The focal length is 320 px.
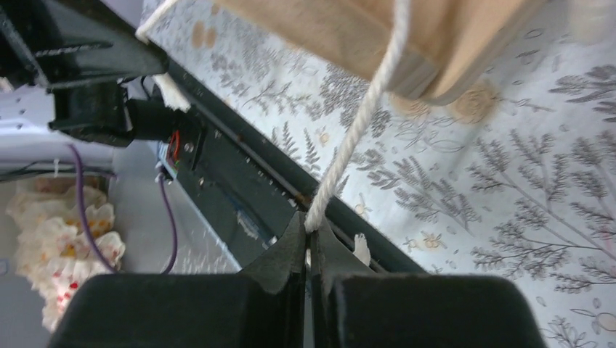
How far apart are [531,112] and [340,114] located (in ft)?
0.46

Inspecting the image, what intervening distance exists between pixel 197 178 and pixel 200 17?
9.15 inches

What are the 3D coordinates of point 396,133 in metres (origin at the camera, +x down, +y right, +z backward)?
(-0.033, 0.065, -0.239)

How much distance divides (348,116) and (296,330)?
0.745 ft

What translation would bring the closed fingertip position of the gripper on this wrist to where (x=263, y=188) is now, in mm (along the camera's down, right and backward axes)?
(-6, -53, -204)

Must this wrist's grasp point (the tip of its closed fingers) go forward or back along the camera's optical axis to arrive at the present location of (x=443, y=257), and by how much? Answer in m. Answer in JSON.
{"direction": "forward", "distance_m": 0.068}

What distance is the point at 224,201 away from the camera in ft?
1.33

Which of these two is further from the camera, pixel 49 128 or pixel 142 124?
pixel 142 124

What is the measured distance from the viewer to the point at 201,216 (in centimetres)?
44.8

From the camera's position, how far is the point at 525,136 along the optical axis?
7.15 inches

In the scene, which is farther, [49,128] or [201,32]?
[201,32]

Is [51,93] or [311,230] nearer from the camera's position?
[311,230]

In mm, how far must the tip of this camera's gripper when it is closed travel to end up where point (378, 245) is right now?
125

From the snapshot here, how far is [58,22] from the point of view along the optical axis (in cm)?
20.4

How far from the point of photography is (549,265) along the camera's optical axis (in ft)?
0.57

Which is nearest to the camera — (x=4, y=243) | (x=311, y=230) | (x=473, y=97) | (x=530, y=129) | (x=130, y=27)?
(x=311, y=230)

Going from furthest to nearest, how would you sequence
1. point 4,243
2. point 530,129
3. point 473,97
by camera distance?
point 4,243 → point 473,97 → point 530,129

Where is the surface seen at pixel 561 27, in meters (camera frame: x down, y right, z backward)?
(-0.082, 0.136, -0.169)

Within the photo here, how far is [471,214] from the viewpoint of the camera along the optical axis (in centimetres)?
20.3

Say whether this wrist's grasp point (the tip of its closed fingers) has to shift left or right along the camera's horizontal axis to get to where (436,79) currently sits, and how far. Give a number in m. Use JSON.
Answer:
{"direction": "right", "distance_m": 0.047}

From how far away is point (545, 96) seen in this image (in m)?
0.17

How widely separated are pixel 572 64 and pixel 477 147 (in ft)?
0.21

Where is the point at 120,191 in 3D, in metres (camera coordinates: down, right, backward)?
(0.031, -0.441, -0.723)

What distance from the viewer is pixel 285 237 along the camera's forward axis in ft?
0.34

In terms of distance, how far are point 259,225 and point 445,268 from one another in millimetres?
206

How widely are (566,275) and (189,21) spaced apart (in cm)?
52.6

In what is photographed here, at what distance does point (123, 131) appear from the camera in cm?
41.7
